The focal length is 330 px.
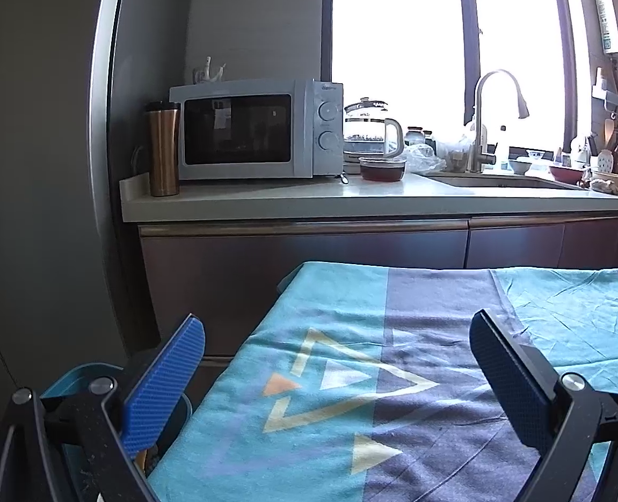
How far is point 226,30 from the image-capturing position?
3.126 feet

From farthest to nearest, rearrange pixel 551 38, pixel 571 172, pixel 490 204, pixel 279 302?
pixel 551 38 > pixel 571 172 > pixel 490 204 > pixel 279 302

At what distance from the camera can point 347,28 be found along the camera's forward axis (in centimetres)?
111.2

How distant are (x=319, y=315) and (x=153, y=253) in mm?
432

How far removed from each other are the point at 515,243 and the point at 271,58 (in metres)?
0.972

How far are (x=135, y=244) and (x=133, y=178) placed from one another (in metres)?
0.146

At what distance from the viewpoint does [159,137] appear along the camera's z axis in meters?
0.610

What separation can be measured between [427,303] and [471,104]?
1.224 m

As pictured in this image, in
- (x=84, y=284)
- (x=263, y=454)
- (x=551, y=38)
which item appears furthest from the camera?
(x=551, y=38)

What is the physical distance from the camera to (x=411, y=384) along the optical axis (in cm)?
25.7

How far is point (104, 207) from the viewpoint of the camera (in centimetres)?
54.4

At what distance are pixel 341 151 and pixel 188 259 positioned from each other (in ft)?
1.485

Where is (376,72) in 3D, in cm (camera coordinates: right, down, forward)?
(26.4, -72.2, 118.0)

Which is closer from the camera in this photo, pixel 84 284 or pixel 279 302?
pixel 279 302

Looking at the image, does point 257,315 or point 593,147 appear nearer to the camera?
point 257,315

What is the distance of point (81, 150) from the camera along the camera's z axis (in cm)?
46.9

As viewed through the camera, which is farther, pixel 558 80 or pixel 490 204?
pixel 558 80

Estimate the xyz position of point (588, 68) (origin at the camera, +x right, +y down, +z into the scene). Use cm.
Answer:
(146.6, -93.0, 106.2)

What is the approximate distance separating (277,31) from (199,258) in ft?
2.800

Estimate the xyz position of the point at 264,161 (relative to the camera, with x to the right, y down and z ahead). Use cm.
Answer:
(-10.9, -21.4, 77.3)

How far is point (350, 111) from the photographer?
0.993 meters

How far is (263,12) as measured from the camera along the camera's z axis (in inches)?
37.10

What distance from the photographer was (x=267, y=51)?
99.7 cm
